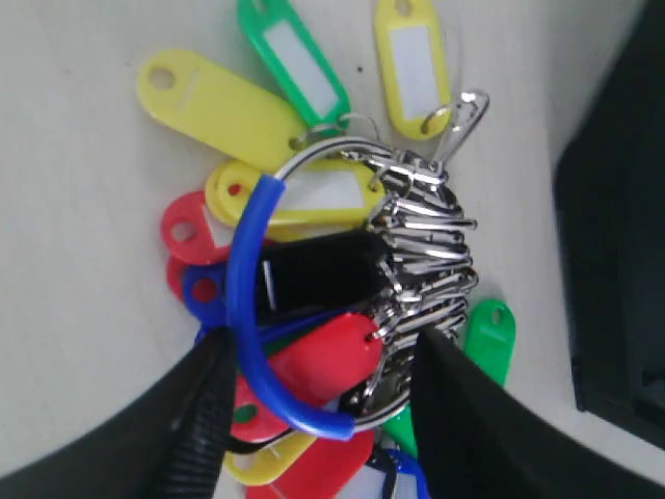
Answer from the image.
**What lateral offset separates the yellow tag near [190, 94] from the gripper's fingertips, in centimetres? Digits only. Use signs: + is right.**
-3.6

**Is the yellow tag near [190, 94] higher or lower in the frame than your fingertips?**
higher

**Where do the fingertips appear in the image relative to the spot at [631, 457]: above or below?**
above

